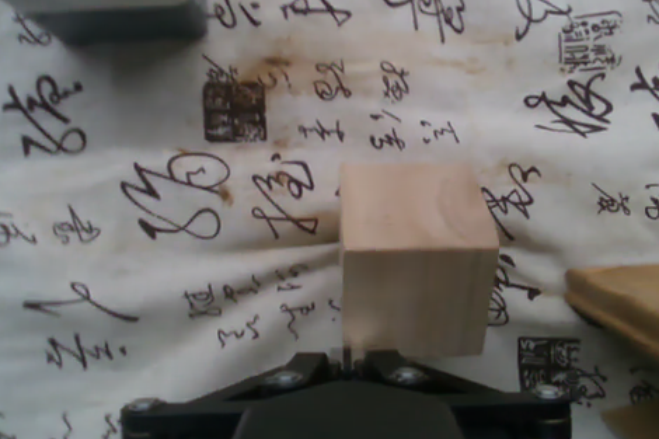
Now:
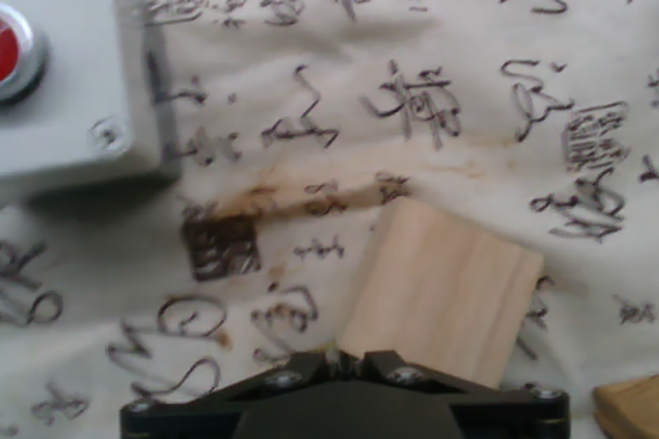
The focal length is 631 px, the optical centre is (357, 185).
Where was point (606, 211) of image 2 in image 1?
[595, 113]
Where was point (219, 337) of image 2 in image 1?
[221, 192]
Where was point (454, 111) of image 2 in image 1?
[460, 9]
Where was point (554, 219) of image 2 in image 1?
[545, 116]
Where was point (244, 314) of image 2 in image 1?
[246, 176]
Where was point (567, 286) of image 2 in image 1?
[551, 177]
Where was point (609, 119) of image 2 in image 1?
[602, 26]
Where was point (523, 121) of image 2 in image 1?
[523, 20]
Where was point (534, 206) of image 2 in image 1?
[527, 103]
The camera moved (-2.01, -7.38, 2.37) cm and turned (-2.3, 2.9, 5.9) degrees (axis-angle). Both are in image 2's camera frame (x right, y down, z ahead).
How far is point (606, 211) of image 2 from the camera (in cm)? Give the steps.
In image 1: (595, 113)
Lens distortion: small
With the camera's turn undone = (595, 113) rotated by (2.3, -2.9, -5.9) degrees = (551, 66)
Shift in y = 66 − 211 = -145 px
Pixels from centre = 66 − 185 = -119 px
Depth = (focal length × move down − pixels from centre × move ahead) ÷ shift = (631 × (-7.38) − (-119) × 2.37) ÷ (-145) = (-4656.78 − (-282.03)) ÷ (-145) = -4374.75 ÷ (-145) = 30.2 cm
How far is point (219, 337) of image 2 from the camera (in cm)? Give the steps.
In image 1: (221, 192)
Lens distortion: small
With the camera's turn undone = (221, 192) rotated by (2.3, -2.9, -5.9) degrees = (187, 182)
Shift in y = 182 − 337 = -155 px
Pixels from centre = 182 − 185 = -3 px
Depth = (focal length × move down − pixels from centre × move ahead) ÷ shift = (631 × (-7.38) − (-3) × 2.37) ÷ (-155) = (-4656.78 − (-7.11)) ÷ (-155) = -4649.67 ÷ (-155) = 30.0 cm
